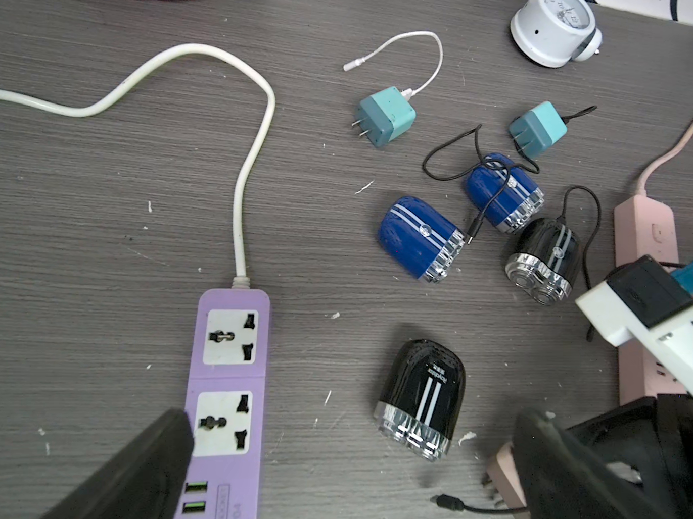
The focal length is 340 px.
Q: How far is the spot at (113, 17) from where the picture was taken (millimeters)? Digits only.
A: 327
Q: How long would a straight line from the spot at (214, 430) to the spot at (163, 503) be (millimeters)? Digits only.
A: 134
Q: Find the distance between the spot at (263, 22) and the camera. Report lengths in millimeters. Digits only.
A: 362
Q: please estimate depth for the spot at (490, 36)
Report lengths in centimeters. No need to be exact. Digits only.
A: 42
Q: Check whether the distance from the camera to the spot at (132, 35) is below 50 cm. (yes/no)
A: yes
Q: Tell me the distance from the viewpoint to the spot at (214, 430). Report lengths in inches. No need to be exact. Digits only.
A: 8
